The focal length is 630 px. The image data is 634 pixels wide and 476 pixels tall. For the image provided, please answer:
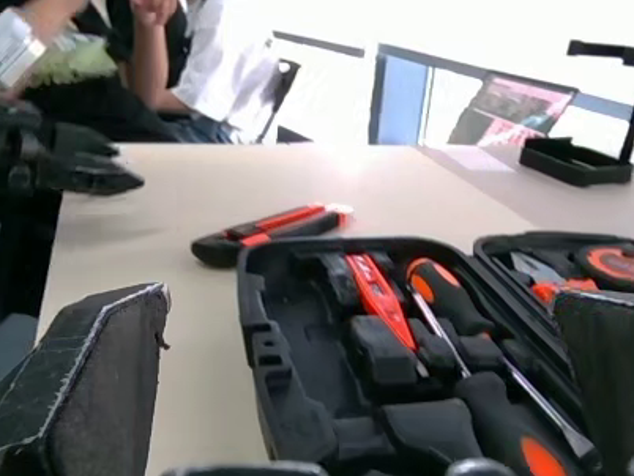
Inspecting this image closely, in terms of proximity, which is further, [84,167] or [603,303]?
[84,167]

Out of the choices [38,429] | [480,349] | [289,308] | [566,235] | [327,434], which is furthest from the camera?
[566,235]

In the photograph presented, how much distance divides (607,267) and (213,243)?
10.11 inches

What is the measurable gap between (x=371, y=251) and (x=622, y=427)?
32.3cm

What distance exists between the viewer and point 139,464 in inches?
3.20

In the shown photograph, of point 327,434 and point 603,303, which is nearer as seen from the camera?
point 603,303

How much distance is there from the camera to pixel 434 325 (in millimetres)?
324

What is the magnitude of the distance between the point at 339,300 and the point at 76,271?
0.17 meters

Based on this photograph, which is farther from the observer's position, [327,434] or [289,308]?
[289,308]

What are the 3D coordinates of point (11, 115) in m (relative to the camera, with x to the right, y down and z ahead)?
(-0.207, -0.083, 0.432)

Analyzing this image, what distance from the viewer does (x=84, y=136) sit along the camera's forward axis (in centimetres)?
47.2

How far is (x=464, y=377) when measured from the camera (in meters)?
0.27

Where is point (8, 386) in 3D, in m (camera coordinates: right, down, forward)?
(-0.032, 0.015, 0.064)

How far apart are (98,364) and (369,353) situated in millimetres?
226

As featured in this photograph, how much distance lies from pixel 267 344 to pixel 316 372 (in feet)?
0.11

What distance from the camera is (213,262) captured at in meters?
0.42

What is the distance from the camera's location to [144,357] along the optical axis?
9.0 centimetres

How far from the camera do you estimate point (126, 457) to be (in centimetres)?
7.6

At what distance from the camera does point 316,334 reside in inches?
12.89

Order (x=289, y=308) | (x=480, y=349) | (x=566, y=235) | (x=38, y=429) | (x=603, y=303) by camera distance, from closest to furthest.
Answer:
(x=38, y=429)
(x=603, y=303)
(x=480, y=349)
(x=289, y=308)
(x=566, y=235)

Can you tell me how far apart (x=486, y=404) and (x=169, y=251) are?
260 millimetres

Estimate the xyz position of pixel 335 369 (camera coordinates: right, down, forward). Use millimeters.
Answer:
(9, 63, 297)

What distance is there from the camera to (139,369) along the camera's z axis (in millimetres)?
86
